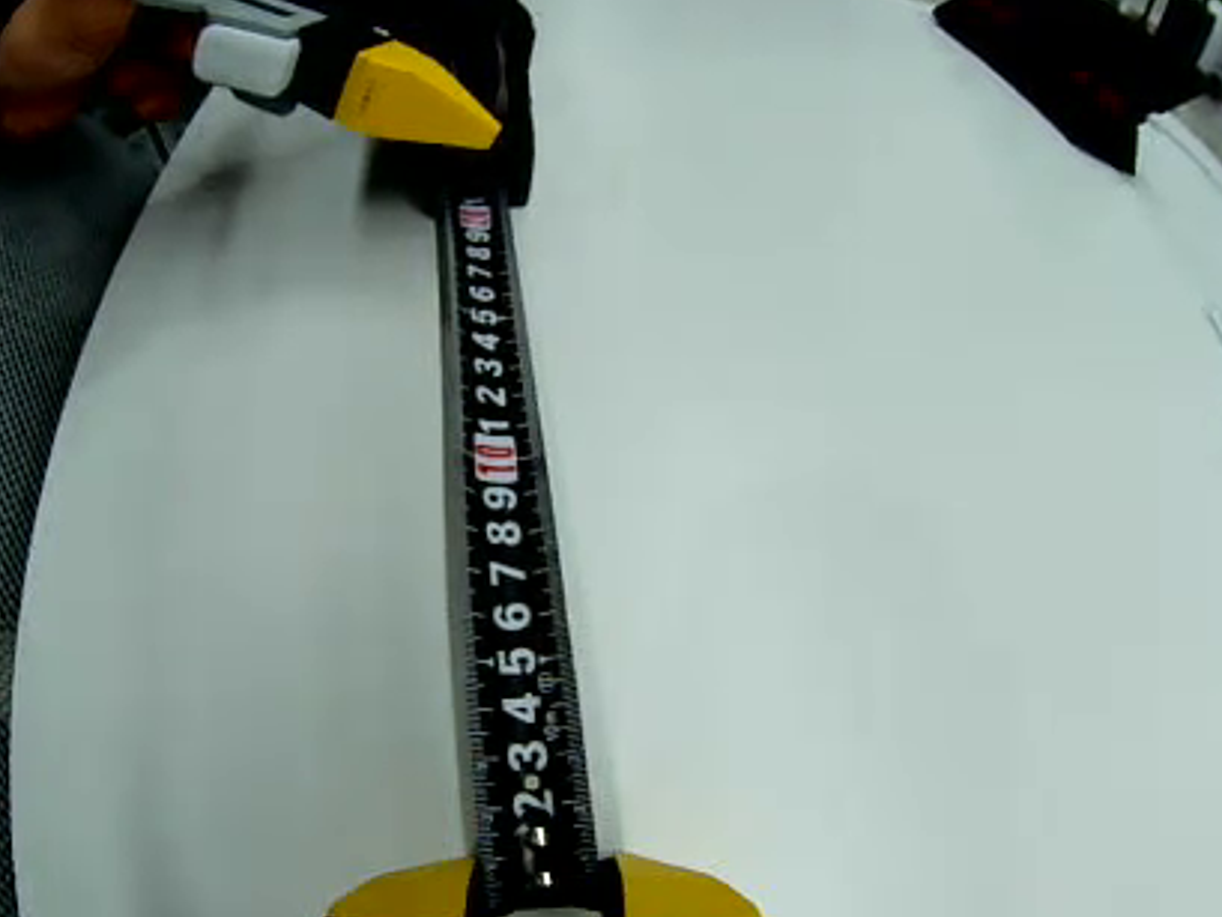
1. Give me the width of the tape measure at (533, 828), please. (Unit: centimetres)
2.0 centimetres
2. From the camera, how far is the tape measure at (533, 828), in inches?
4.3 inches
